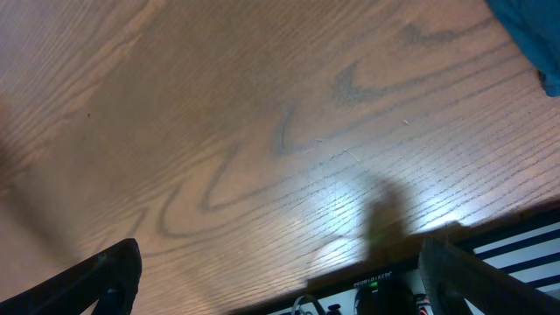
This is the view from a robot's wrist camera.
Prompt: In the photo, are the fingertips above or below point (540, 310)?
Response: above

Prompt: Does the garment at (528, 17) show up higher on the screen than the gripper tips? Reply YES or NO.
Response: YES

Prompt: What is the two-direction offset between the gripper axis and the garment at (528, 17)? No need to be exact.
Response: right 19 cm; up 8 cm

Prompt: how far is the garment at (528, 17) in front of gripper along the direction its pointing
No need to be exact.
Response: 17 cm

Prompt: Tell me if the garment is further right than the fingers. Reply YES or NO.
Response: YES

